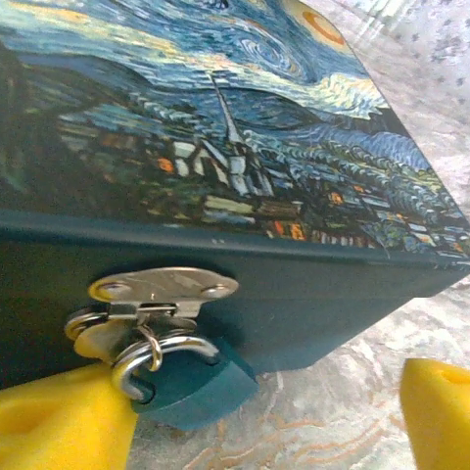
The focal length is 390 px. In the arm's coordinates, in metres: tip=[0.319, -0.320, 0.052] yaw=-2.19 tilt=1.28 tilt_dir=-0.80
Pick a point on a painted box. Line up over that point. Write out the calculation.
Painted box: at (241, 147)
Spot straight below the gripper: (212, 422)
Offset right in the picture ≈ -0.030 m (as if seen from straight overhead; perspective puts the point's pixel right of the landing spot)
Offset up in the picture ≈ 0.023 m
Picture right, in the arm's axes = (cos(yaw), sin(yaw)) = (cos(-2.19), sin(-2.19)) = (-0.580, -0.814)
Picture up, in the arm's axes = (-sin(yaw), cos(yaw)) = (0.814, -0.580)
Move = offset right × picture right + offset up × picture up = -0.030 × (-0.580, -0.814) + 0.023 × (0.814, -0.580) = (0.036, 0.011) m
New position = tip + move = (0.319, -0.320) + (0.036, 0.011) = (0.355, -0.309) m
Distance to move = √(0.036² + 0.011²) = 0.038 m
Lined up to begin with (within 0.02 m)? 0.038 ≥ 0.02, so no
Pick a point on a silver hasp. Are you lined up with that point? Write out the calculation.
Silver hasp: at (164, 290)
Spot straight below the gripper: (212, 422)
Offset right in the picture ≈ -0.035 m
Offset up in the picture ≈ -0.004 m
Picture right, in the arm's axes = (cos(yaw), sin(yaw)) = (cos(-2.19), sin(-2.19)) = (-0.580, -0.814)
Picture up, in the arm's axes = (-sin(yaw), cos(yaw)) = (0.814, -0.580)
Move = offset right × picture right + offset up × picture up = -0.035 × (-0.580, -0.814) + (-0.004) × (0.814, -0.580) = (0.017, 0.031) m
New position = tip + move = (0.319, -0.320) + (0.017, 0.031) = (0.336, -0.289) m
Distance to move = √(0.017² + 0.031²) = 0.035 m
Lined up (within 0.02 m)? 0.035 ≥ 0.02, so no
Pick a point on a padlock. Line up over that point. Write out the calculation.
Padlock: at (192, 387)
Spot straight below the gripper: (212, 422)
Offset right in the picture ≈ -0.020 m
Offset up in the picture ≈ -0.008 m (as if seen from straight overhead; perspective puts the point's pixel above the landing spot)
Picture right, in the arm's axes = (cos(yaw), sin(yaw)) = (cos(-2.19), sin(-2.19)) = (-0.580, -0.814)
Picture up, in the arm's axes = (-sin(yaw), cos(yaw)) = (0.814, -0.580)
Move = offset right × picture right + offset up × picture up = -0.020 × (-0.580, -0.814) + (-0.008) × (0.814, -0.580) = (0.005, 0.021) m
New position = tip + move = (0.319, -0.320) + (0.005, 0.021) = (0.324, -0.299) m
Distance to move = √(0.005² + 0.021²) = 0.022 m
Lined up to begin with (within 0.02 m)? 0.022 ≥ 0.02, so no
